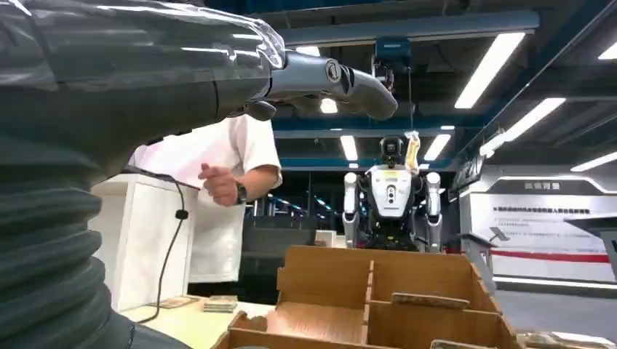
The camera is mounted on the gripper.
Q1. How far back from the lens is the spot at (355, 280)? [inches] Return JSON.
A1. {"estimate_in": 12.8}

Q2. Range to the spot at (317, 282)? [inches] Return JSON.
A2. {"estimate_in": 13.1}

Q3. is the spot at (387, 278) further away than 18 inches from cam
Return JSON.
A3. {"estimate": false}

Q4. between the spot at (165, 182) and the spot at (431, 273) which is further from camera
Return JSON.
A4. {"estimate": "spot at (165, 182)"}

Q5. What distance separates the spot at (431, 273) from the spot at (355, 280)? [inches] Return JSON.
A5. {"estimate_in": 2.9}

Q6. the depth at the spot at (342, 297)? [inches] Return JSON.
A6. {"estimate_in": 12.8}

